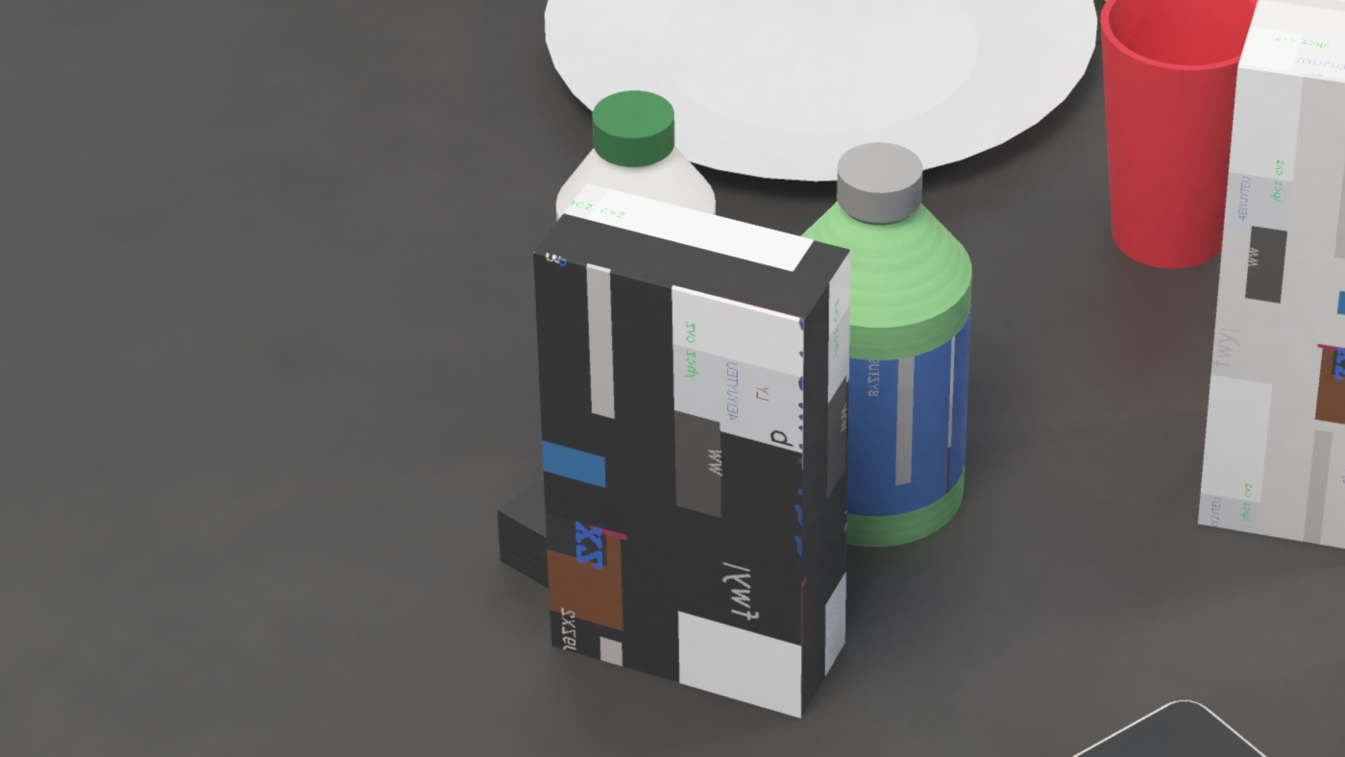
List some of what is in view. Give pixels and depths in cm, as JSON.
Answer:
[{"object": "box", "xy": [695, 445], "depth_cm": 137.4}, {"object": "bottle", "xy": [900, 348], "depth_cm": 144.5}]

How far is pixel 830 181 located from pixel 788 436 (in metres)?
0.341

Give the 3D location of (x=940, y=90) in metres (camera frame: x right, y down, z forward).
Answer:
(0.113, -0.121, 1.720)

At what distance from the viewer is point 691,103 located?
1.713 metres

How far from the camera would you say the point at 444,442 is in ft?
5.096

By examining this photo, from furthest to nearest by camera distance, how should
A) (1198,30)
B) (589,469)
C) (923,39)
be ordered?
(923,39)
(1198,30)
(589,469)

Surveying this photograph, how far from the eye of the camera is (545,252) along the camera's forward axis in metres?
1.350

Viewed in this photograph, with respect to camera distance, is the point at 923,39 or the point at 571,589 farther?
the point at 923,39

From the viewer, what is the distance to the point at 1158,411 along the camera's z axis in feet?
5.121

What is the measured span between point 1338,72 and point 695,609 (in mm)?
287

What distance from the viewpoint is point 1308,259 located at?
4.662 ft

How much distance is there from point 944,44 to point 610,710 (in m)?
0.425

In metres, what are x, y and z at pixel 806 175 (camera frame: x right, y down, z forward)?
(0.054, -0.082, 1.653)

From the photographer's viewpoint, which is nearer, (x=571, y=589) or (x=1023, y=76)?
(x=571, y=589)

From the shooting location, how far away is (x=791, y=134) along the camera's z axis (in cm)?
169.5

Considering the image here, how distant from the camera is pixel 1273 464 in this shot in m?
1.482

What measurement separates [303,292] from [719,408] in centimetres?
31.6

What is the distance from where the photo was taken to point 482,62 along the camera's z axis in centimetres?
174.8
